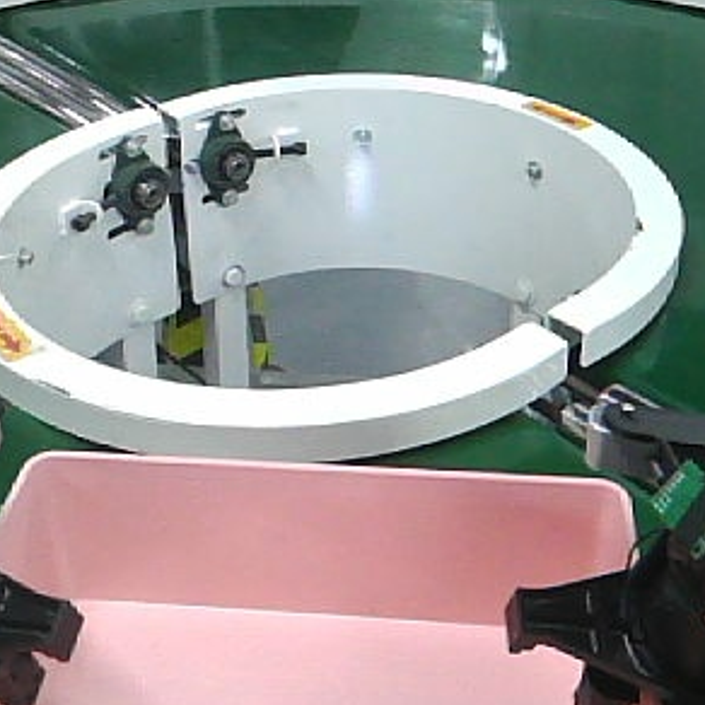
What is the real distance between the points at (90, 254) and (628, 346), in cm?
55.8
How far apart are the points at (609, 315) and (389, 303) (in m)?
1.458
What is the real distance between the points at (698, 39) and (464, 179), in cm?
52.7
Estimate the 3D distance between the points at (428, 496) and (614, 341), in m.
0.292
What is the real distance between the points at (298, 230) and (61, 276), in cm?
30.7
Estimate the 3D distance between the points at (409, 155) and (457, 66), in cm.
19.1
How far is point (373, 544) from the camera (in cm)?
65.0
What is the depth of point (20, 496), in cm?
62.5
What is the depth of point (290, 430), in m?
0.774
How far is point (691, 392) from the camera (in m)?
0.876
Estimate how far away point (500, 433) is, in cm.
82.0
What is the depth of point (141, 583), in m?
0.677
